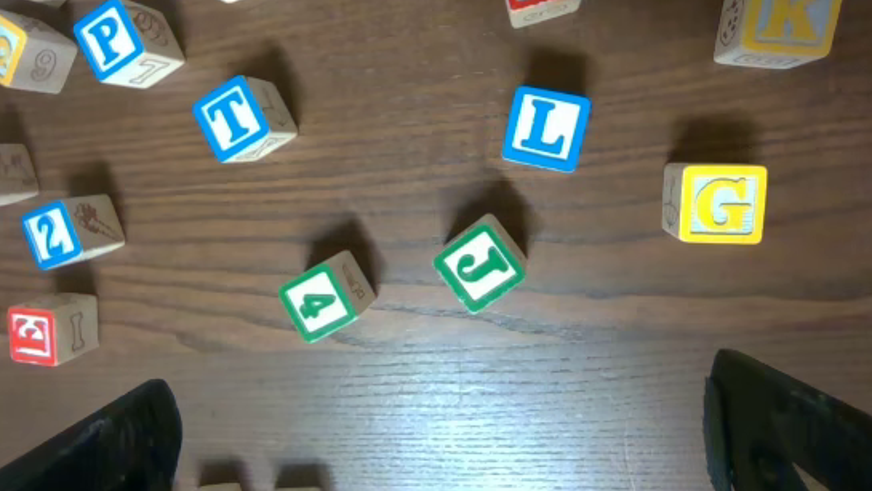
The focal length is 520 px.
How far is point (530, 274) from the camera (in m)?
0.25
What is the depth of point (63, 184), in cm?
29.3
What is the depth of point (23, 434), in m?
0.32
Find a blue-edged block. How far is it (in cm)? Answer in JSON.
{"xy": [551, 112], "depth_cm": 20.7}
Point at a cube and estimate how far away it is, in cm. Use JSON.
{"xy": [781, 5], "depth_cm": 18.5}
